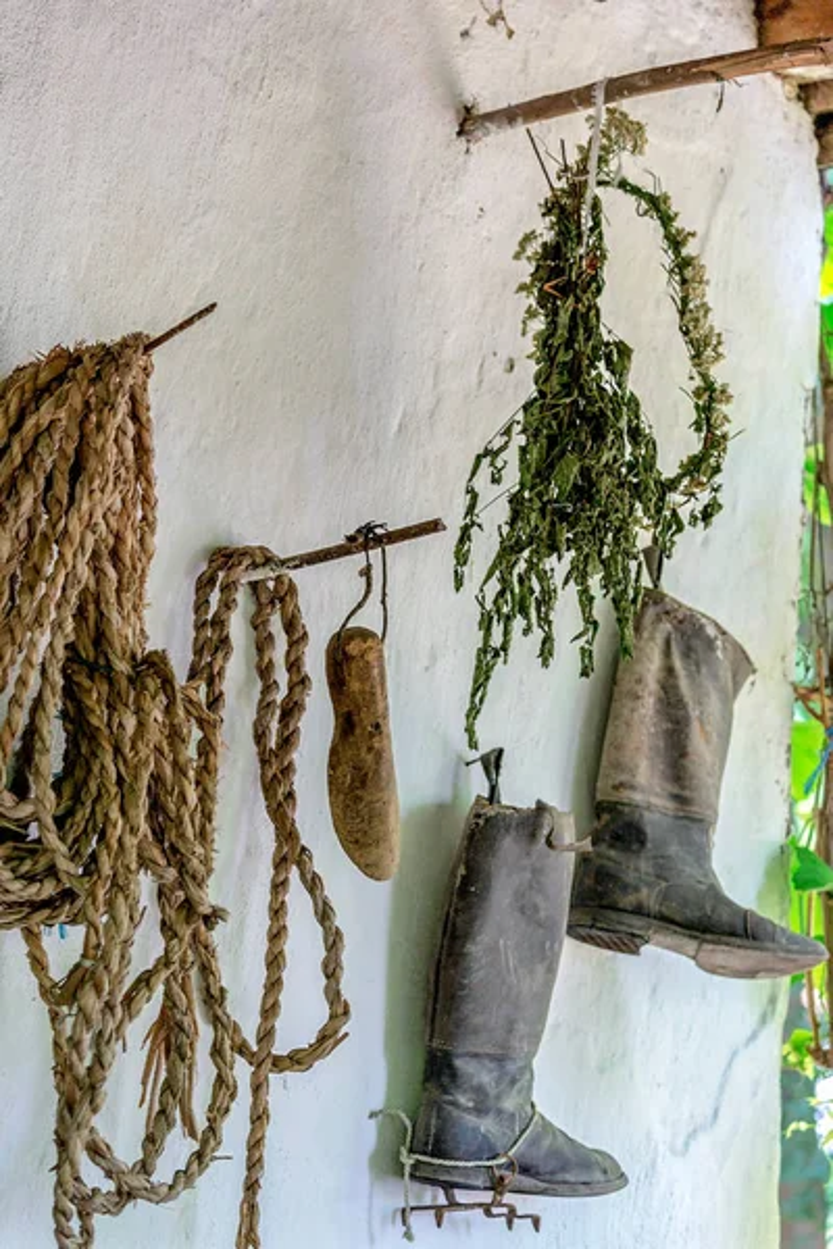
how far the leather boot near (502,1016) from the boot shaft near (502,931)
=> 9.0cm
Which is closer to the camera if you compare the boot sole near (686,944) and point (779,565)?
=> The boot sole near (686,944)
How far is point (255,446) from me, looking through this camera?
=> 237.8cm
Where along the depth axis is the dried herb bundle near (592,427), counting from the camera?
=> 238.7cm
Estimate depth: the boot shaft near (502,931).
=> 253.1cm
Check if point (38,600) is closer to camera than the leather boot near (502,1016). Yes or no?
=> Yes
